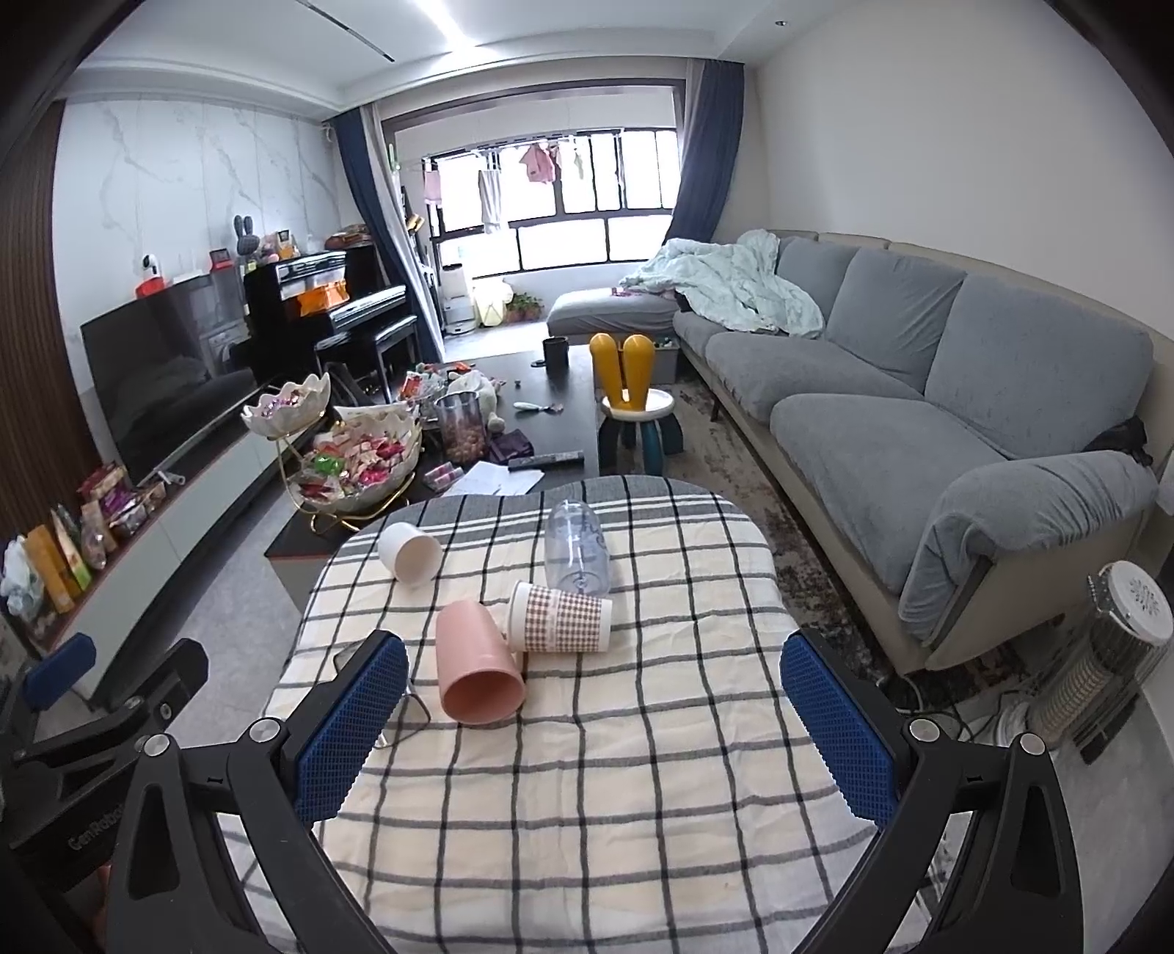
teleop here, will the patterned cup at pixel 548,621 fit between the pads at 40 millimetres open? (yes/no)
no

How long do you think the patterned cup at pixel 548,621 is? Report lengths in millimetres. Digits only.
93

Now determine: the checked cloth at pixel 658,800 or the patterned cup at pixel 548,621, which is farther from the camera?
patterned cup

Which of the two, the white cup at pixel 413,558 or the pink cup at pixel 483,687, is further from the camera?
white cup

